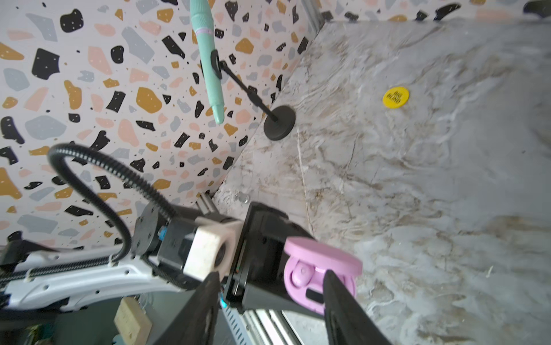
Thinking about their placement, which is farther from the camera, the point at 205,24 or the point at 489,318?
the point at 205,24

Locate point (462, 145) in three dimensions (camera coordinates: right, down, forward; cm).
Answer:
(34.5, -4.3, 34.7)

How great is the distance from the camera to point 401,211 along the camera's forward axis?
14.40 inches

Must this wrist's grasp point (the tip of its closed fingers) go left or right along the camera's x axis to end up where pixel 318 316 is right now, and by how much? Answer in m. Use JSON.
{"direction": "right", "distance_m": 0.039}

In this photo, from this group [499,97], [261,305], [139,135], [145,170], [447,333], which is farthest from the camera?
[145,170]

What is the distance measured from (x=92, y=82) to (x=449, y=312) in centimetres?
81.2

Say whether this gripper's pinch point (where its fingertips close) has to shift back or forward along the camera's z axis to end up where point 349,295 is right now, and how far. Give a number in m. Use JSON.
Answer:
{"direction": "back", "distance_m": 0.019}

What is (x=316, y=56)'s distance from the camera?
0.636 m

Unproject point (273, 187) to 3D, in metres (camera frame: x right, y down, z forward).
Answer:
(0.005, 0.046, 0.561)

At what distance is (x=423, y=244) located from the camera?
0.332 metres

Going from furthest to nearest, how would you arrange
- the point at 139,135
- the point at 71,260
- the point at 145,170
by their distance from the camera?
the point at 145,170, the point at 139,135, the point at 71,260

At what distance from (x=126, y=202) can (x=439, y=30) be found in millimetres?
943

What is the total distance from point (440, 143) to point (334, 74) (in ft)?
1.066

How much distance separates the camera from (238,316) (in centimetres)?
48.6

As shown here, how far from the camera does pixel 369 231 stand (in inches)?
15.19

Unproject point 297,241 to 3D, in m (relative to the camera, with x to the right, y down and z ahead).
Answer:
(0.020, 0.052, 0.150)

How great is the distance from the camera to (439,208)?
337mm

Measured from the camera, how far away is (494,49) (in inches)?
14.38

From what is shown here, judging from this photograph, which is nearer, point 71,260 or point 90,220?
point 71,260

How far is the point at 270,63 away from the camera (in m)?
0.686

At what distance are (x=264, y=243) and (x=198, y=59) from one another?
0.551 m

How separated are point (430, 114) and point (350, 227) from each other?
270 mm

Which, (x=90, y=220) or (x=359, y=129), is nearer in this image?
(x=359, y=129)

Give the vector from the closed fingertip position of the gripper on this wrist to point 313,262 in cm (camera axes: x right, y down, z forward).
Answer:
(3.1, 1.0, 4.2)

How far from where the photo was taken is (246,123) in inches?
29.03

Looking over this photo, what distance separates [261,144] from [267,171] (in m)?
0.104

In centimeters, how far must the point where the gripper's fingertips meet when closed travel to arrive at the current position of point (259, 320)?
45.7
